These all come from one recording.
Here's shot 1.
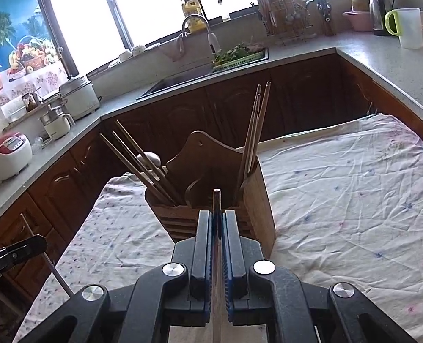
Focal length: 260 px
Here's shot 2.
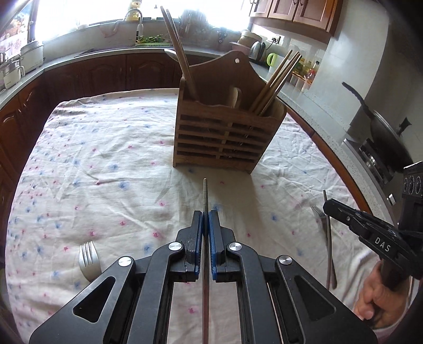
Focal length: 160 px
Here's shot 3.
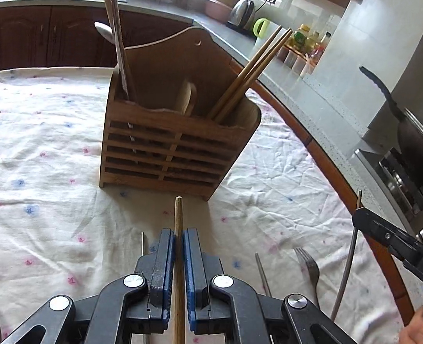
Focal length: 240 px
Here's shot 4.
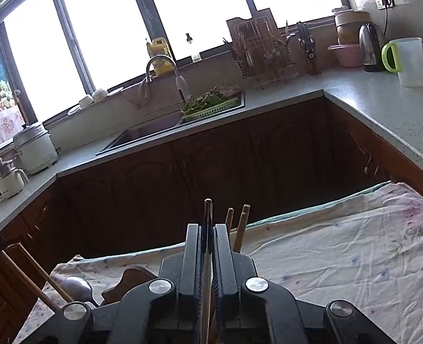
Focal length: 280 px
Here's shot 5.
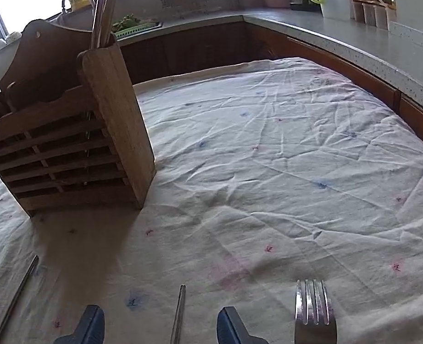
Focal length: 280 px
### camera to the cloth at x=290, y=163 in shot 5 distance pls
approximately 25.6 cm

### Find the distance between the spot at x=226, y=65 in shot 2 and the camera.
approximately 19.7 cm

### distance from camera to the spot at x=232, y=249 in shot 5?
approximately 18.7 cm

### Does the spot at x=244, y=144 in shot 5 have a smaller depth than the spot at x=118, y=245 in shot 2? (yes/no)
no

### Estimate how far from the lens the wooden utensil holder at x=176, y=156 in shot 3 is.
approximately 24.5 cm

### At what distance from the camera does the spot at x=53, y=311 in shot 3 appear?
approximately 5.0 cm

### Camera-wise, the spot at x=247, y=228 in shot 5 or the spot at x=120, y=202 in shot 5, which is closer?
the spot at x=247, y=228 in shot 5

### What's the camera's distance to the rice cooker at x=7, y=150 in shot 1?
approximately 104.0 cm

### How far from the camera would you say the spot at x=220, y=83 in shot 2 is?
approximately 21.4 cm

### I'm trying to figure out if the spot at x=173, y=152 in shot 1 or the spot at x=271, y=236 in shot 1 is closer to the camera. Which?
the spot at x=271, y=236 in shot 1

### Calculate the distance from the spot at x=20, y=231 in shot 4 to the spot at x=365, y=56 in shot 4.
approximately 179.8 cm

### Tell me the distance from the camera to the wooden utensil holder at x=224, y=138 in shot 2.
approximately 22.4 cm

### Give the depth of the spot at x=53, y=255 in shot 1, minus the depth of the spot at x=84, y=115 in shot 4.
-76.7 cm

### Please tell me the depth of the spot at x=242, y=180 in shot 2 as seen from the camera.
approximately 27.2 cm

